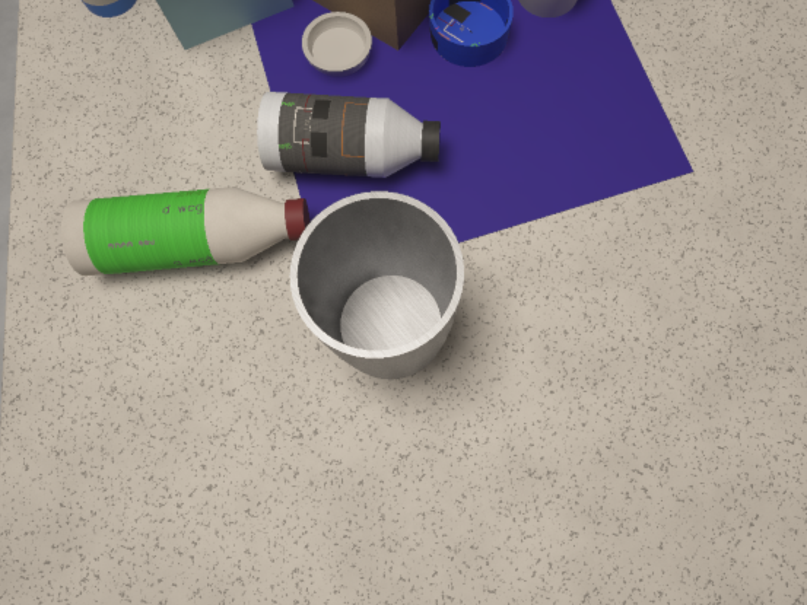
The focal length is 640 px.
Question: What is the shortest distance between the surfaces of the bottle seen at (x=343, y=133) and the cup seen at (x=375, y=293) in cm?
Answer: 6.5

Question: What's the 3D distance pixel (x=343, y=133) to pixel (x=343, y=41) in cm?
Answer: 12.7

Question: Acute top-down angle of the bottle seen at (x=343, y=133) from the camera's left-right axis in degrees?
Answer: 4

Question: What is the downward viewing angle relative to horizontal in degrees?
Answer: 76

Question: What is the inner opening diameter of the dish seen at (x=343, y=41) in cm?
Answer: 4.8

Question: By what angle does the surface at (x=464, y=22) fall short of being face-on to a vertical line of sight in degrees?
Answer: 0

